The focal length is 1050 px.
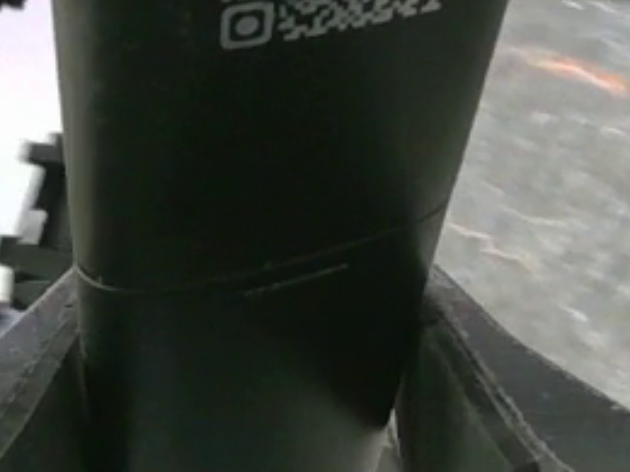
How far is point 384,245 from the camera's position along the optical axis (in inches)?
4.19

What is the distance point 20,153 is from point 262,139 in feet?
1.252

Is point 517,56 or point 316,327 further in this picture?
point 517,56

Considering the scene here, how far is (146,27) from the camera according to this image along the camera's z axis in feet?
0.253

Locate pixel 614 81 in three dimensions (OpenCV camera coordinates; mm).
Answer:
(123, -65, 435)

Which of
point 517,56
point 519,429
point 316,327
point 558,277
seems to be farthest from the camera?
point 517,56

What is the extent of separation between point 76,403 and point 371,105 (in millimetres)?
49

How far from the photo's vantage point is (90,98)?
0.270 feet

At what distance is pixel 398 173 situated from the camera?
100mm

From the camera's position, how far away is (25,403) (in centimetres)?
9.4

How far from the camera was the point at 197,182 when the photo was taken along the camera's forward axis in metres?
0.090

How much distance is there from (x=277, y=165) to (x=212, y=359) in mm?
25

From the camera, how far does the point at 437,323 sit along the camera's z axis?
4.63 inches

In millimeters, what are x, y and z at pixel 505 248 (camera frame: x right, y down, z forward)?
(79, 4, 445)

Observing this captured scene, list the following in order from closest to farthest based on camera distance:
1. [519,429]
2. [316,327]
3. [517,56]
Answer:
1. [519,429]
2. [316,327]
3. [517,56]

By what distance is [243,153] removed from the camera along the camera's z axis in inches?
3.53

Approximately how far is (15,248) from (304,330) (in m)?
0.348

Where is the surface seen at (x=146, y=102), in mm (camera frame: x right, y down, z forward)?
(-13, -11, 82)

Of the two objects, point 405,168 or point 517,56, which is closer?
point 405,168

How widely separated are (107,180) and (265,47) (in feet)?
0.059

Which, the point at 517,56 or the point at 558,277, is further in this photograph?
the point at 517,56

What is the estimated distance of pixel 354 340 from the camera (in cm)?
11.4

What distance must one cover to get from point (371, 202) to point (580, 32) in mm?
385
